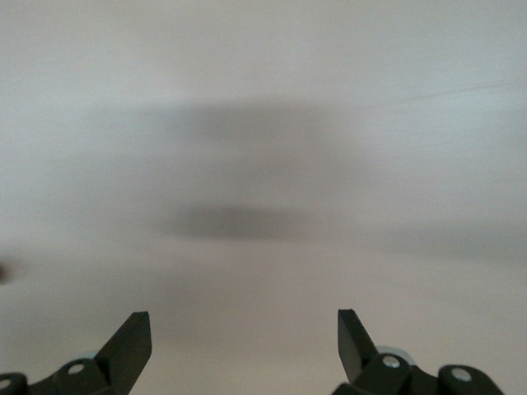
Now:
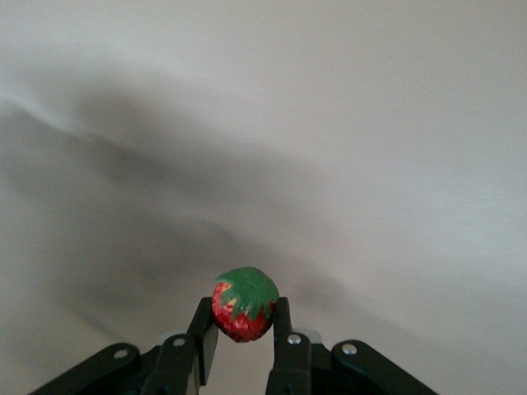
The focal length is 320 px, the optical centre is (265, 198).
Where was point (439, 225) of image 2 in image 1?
[171, 194]
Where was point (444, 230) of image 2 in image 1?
[175, 196]
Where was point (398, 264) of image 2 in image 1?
[163, 225]
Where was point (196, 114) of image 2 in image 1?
[21, 180]
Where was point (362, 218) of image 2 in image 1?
[133, 206]
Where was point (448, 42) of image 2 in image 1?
[120, 82]
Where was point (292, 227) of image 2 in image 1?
[102, 225]
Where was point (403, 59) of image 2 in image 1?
[104, 102]
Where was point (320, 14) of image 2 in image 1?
[48, 91]
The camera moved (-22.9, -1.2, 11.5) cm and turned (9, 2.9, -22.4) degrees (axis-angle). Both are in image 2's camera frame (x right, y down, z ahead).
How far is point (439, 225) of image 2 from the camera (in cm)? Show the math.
In image 1: (171, 194)
Lens distortion: small
Without the rotation = (171, 194) rotated by (-9, -2.9, 22.4) degrees = (152, 204)
Disparity in x = 152 - 439 = -287 px
Pixels from centre = 152 - 265 = -113 px
Depth = (focal length * move right - pixels from centre * move ahead) / disparity = (320 * (-22.9) - (-113) * 11.5) / (-287) = (-7328 - (-1299.5)) / (-287) = -6028.5 / (-287) = 21.0 cm
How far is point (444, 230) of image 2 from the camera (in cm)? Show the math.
In image 1: (175, 196)
Lens distortion: small
Without the rotation = (175, 196) rotated by (-9, -2.9, 22.4) degrees = (155, 208)
Disparity in x = 155 - 444 = -289 px
Pixels from centre = 155 - 265 = -110 px
Depth = (focal length * move right - pixels from centre * move ahead) / disparity = (320 * (-22.9) - (-110) * 11.5) / (-289) = (-7328 - (-1265)) / (-289) = -6063 / (-289) = 21.0 cm
